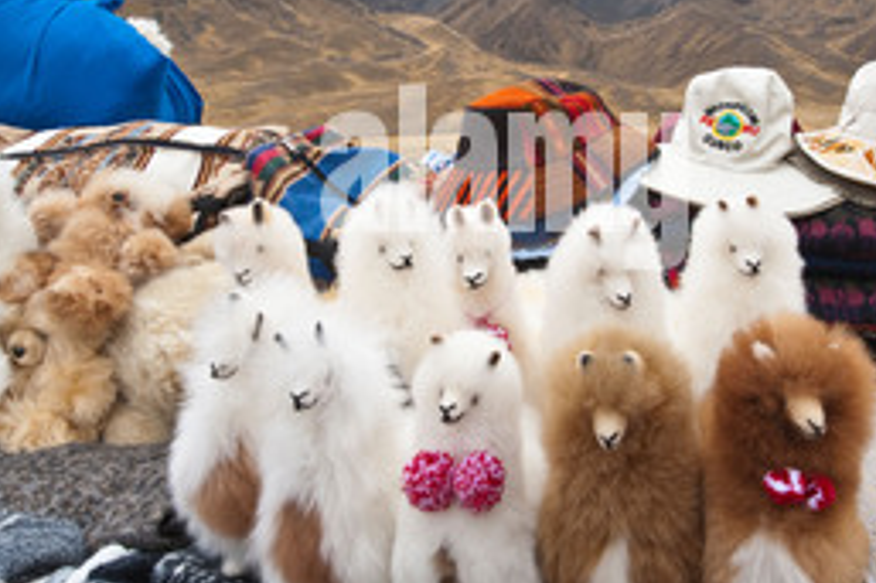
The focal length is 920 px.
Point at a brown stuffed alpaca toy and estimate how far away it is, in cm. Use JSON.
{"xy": [782, 499], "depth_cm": 67.7}
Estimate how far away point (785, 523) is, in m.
0.689
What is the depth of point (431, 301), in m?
1.019
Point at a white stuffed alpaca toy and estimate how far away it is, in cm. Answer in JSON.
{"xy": [472, 513], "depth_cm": 71.9}
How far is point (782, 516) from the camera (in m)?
0.690
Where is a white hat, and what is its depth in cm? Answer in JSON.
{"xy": [737, 144], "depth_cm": 137.7}
